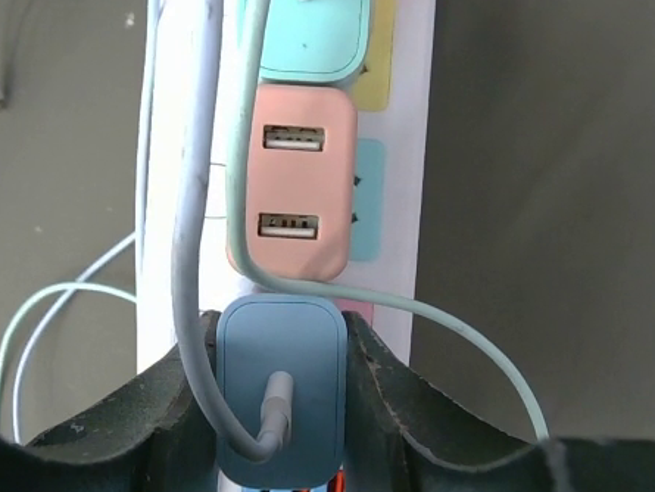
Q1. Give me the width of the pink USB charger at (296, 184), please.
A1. 2.2 cm

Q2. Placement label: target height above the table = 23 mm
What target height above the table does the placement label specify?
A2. The placement label specifies a target height of 23 mm above the table.

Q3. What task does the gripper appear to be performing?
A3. Plugging in or unplugging a plug

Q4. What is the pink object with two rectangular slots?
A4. It is a USB charger with two ports.

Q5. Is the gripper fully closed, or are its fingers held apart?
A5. The gripper's fingers are held apart, with an object between them.

